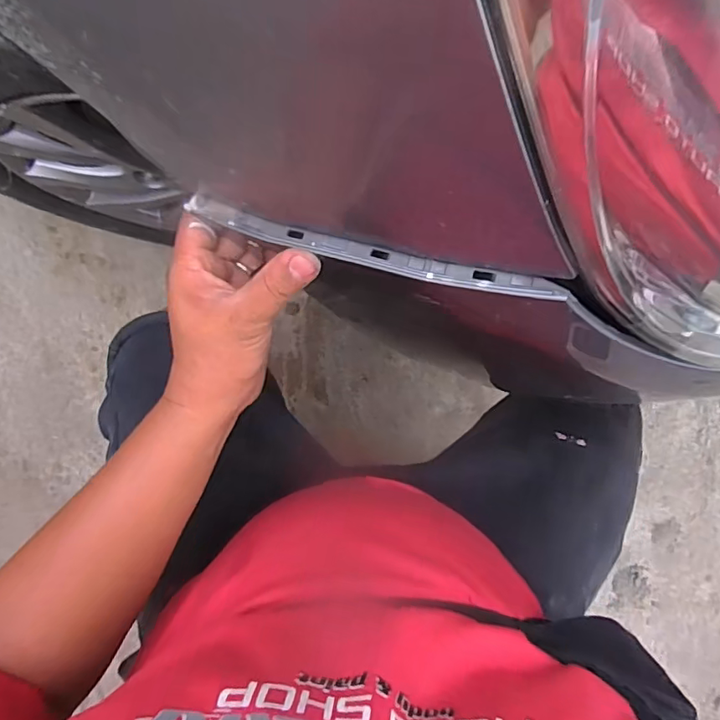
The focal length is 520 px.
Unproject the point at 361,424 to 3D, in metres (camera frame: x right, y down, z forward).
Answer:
(0.002, 0.115, 0.925)

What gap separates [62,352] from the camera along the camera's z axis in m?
0.852

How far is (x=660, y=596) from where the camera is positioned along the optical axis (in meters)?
0.995

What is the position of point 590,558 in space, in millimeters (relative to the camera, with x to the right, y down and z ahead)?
(244, 210, 545)

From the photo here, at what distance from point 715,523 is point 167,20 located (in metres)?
1.230

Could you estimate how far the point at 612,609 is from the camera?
38.81 inches

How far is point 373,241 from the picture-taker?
0.994ft

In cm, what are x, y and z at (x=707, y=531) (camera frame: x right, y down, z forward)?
(67.6, 33.4, 100.6)

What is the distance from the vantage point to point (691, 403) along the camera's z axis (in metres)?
0.990

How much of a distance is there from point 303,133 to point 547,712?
808 mm

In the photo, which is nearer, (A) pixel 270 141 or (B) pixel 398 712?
(B) pixel 398 712

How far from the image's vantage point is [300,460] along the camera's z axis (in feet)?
1.950

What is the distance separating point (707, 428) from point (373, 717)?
3.317 ft

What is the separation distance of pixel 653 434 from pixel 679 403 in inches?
2.99

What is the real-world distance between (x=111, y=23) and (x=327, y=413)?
605 millimetres

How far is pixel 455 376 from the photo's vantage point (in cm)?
94.9

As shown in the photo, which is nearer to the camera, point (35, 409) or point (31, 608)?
point (31, 608)

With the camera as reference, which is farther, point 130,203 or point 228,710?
point 130,203

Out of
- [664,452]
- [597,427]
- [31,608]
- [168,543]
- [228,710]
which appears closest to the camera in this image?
[228,710]

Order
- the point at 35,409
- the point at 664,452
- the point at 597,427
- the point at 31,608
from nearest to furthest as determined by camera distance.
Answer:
the point at 31,608 → the point at 597,427 → the point at 35,409 → the point at 664,452

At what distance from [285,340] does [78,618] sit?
620 millimetres

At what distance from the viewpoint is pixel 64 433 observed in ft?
2.800

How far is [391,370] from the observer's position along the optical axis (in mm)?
923
